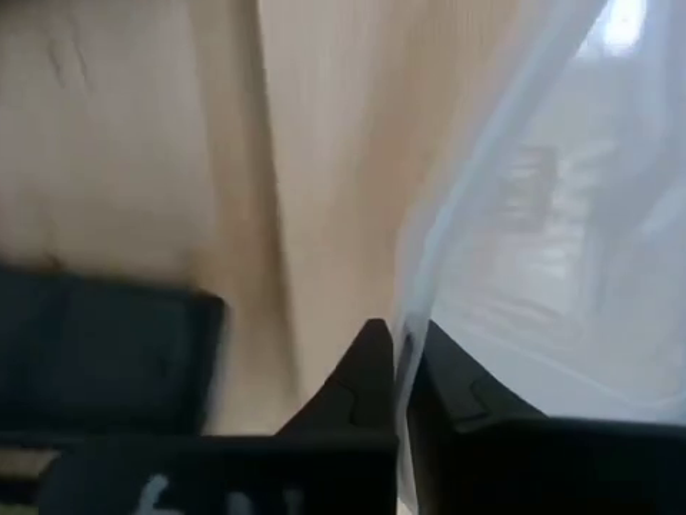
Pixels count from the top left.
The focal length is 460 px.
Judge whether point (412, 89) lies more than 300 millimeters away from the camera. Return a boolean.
False

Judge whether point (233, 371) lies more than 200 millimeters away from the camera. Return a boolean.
True

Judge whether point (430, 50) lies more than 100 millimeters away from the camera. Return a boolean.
True

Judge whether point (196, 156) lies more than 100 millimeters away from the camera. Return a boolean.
True

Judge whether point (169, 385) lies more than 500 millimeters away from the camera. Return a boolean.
False

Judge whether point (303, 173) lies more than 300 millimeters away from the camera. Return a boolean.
False

